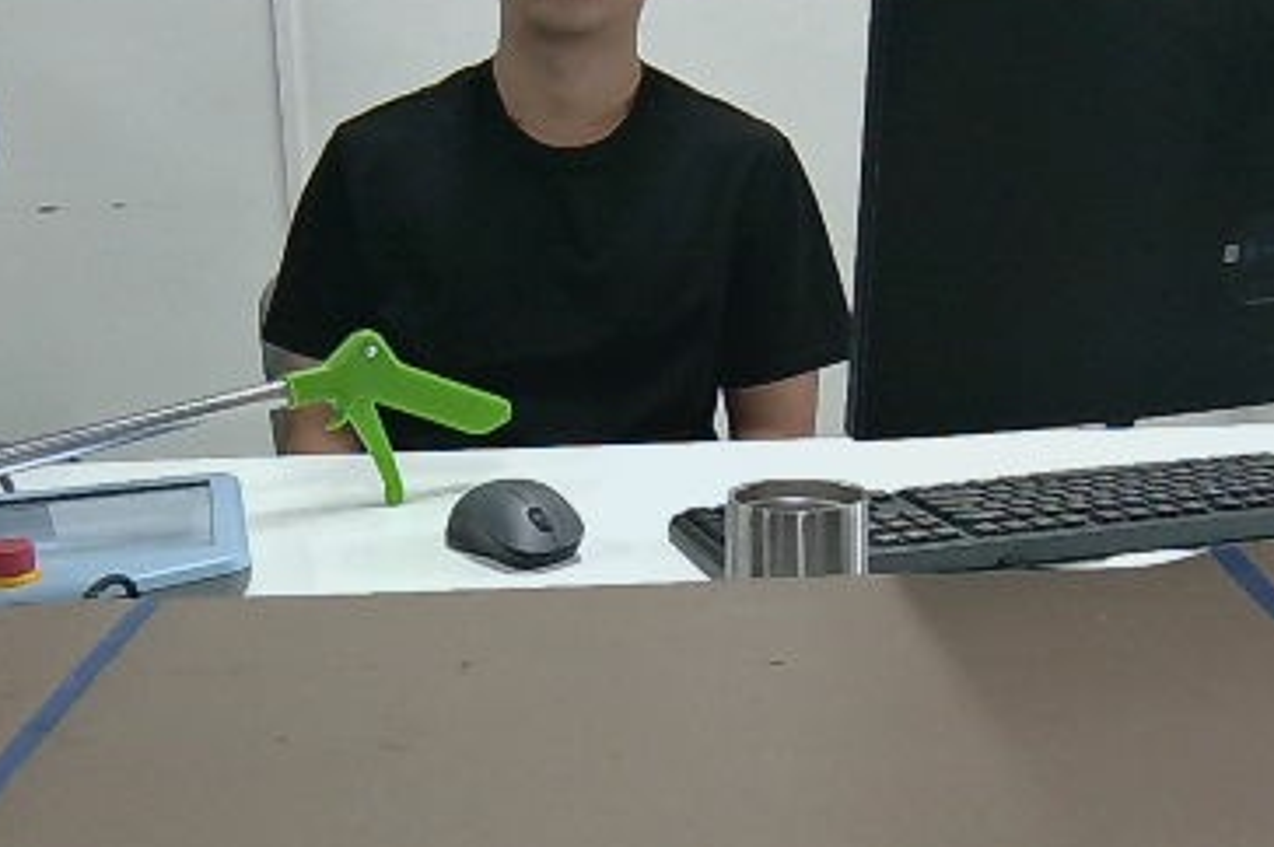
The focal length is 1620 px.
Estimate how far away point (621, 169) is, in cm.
141.2
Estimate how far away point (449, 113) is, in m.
1.423
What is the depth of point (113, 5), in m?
2.319
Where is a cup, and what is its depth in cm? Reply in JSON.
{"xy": [778, 526], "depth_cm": 63.4}
